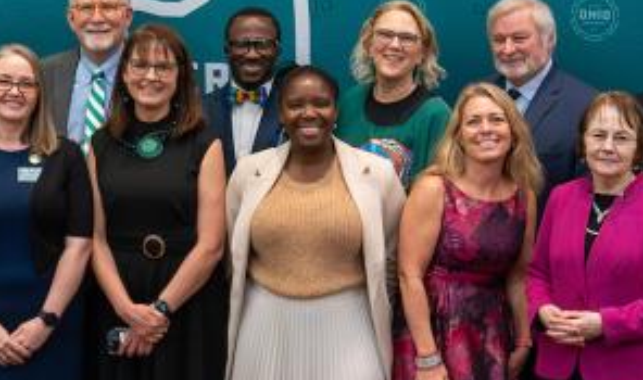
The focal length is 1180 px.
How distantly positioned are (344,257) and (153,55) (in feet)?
2.47

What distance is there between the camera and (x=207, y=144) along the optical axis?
3241 mm

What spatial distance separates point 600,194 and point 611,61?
1273mm

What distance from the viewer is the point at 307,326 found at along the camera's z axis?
3081 mm

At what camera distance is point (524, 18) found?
3543 mm

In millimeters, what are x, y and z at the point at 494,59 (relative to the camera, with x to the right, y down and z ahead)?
(561, -423, 3914)

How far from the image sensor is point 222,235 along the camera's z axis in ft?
10.6

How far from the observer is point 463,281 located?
3164 millimetres

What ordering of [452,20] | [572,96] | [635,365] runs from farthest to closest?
[452,20], [572,96], [635,365]

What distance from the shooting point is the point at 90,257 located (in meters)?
3.23

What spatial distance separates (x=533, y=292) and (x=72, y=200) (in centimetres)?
125

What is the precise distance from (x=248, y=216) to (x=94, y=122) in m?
0.82

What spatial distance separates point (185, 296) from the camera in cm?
319

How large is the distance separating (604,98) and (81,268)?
145 cm

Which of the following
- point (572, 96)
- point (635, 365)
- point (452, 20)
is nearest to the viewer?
point (635, 365)

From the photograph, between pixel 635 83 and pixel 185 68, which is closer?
pixel 185 68

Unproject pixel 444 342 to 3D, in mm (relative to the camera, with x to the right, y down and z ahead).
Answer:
(327, 407, 3148)

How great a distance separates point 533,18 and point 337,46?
2.82 feet

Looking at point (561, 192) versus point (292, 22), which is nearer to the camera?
point (561, 192)

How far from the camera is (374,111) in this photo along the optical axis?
3.46 m

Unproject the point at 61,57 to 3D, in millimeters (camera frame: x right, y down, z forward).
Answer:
(-840, -429, 3793)

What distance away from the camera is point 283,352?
10.1 feet
